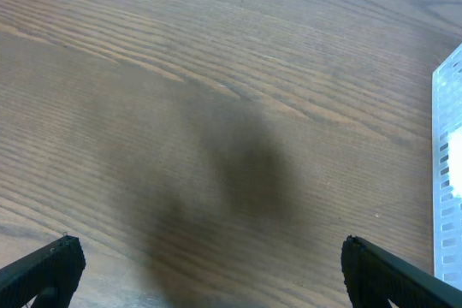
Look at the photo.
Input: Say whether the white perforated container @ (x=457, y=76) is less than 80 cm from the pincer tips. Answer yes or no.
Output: Yes
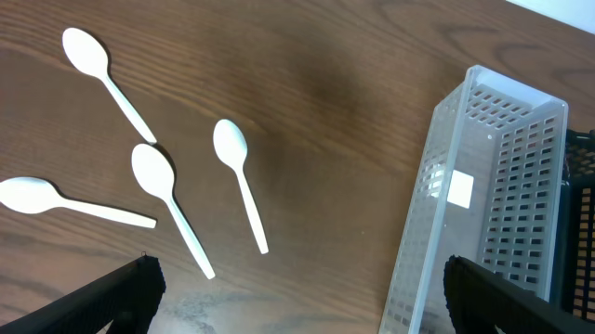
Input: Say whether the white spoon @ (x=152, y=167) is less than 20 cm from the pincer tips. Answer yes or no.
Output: No
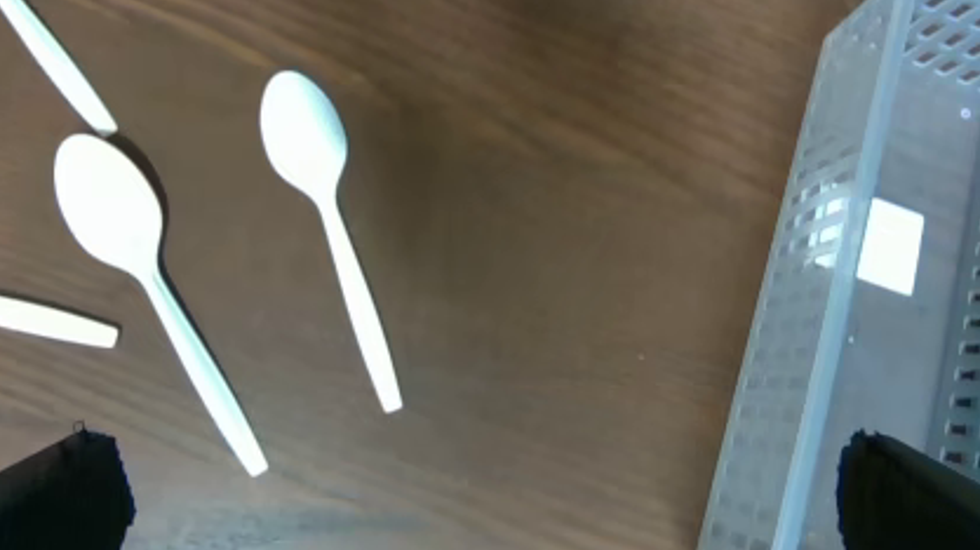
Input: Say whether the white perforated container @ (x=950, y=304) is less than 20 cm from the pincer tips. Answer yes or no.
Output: No
